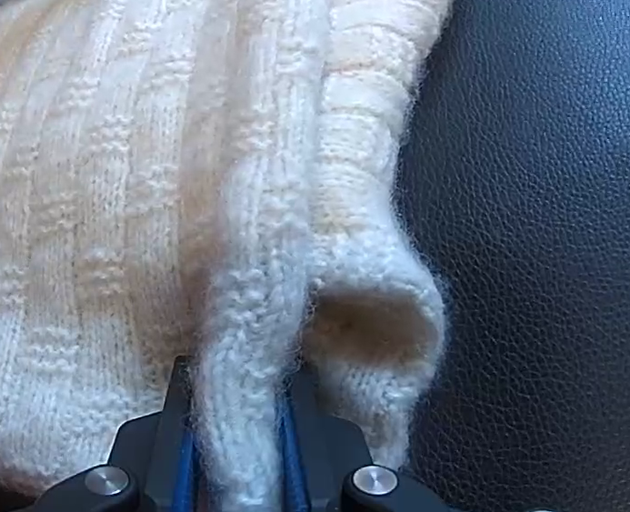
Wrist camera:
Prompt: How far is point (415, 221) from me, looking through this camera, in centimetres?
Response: 14.0 cm

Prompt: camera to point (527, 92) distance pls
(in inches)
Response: 5.8 in

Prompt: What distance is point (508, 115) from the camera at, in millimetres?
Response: 146 mm

